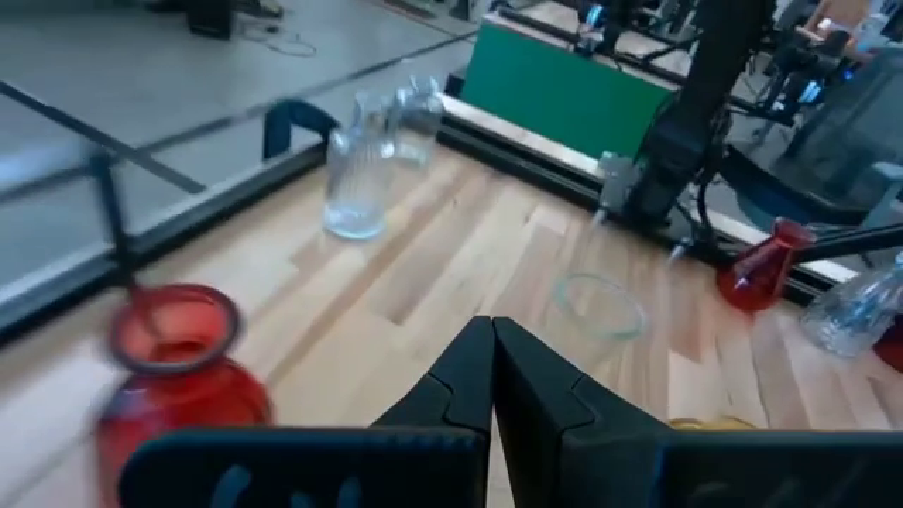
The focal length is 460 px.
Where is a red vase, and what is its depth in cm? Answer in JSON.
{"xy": [751, 281], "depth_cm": 51.1}
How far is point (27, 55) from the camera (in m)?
2.20
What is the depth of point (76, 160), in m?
1.72
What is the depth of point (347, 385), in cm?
31.5
